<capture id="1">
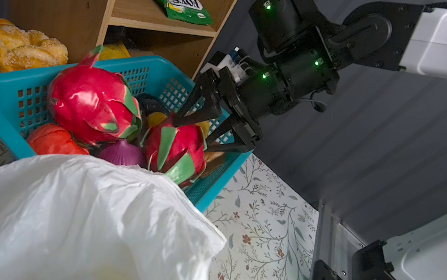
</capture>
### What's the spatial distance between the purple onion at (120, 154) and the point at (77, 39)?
Around 7.6 inches

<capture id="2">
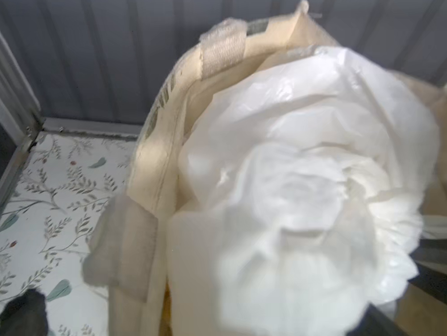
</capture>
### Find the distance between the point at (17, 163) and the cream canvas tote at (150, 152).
Around 15.9 inches

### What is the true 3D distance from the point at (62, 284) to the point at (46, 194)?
Around 4.8 inches

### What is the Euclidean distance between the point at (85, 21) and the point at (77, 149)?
Around 7.1 inches

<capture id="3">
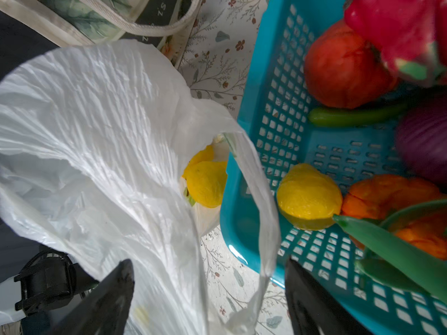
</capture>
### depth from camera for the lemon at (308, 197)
Around 6.8 inches

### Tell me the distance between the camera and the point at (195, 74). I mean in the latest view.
Around 13.7 inches

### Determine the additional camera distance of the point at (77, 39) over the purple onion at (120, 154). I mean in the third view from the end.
Around 1.9 inches

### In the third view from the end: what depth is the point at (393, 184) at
Around 25.6 inches

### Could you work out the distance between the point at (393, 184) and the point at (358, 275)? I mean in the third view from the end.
Around 12.9 inches

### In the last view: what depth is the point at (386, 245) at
Around 4.8 inches

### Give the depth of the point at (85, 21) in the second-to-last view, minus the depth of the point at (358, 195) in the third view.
7.4 inches

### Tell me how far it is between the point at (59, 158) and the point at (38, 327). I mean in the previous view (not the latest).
Around 15.8 inches

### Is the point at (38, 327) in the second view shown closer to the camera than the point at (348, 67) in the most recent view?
Yes

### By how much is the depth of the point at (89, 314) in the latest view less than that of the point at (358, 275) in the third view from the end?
13.4 inches

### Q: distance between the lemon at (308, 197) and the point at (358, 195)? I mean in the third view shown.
Around 1.5 inches

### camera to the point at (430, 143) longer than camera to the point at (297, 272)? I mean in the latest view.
Yes

